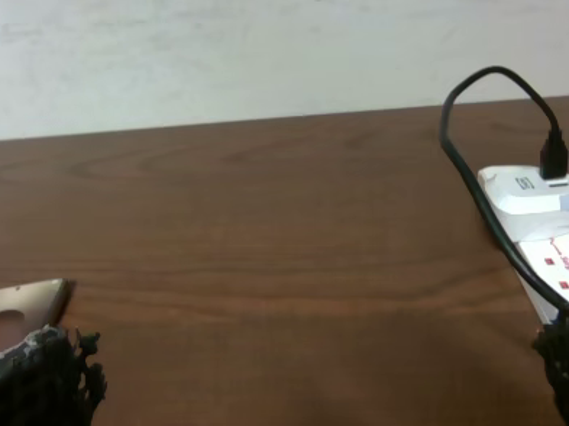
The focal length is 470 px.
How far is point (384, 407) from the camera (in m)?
0.257
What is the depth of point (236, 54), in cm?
58.0
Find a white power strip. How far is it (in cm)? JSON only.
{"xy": [545, 207], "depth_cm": 31.0}
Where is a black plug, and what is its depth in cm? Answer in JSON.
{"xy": [555, 155], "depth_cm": 32.0}
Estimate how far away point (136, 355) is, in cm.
30.7
